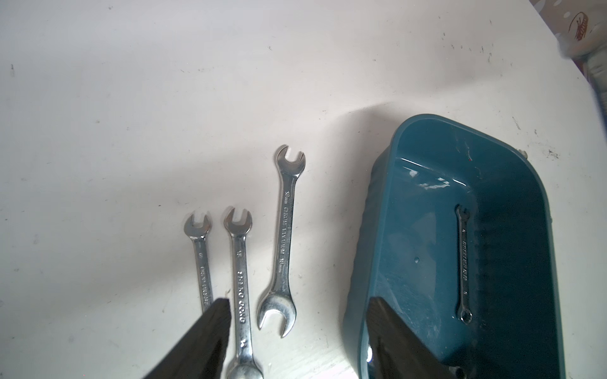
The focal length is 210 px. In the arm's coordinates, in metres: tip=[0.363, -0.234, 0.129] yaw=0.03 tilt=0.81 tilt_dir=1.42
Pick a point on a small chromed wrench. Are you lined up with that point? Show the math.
Small chromed wrench: at (277, 303)
Spot straight below the gripper: (278, 282)
Gap right in the image ≈ 0.000 m
Gap up in the image ≈ -0.016 m
Image right, in the arm's axes = (cos(yaw), sin(yaw)) = (cos(0.03), sin(0.03)) = (1.000, 0.030)
Image up, in the arm's axes = (-sin(yaw), cos(yaw)) = (-0.030, 1.000)
Move = gap right * image right + gap up * image up = 0.000 * (1.000, 0.030) + (-0.016) * (-0.030, 1.000) = (0.000, -0.016) m
Goal = tip + move = (0.363, -0.234) + (0.000, -0.016) = (0.363, -0.250) m
Distance to move = sqrt(0.000^2 + (-0.016)^2) = 0.016 m
Lined up (within 0.02 m)? 0.016 < 0.02, so yes
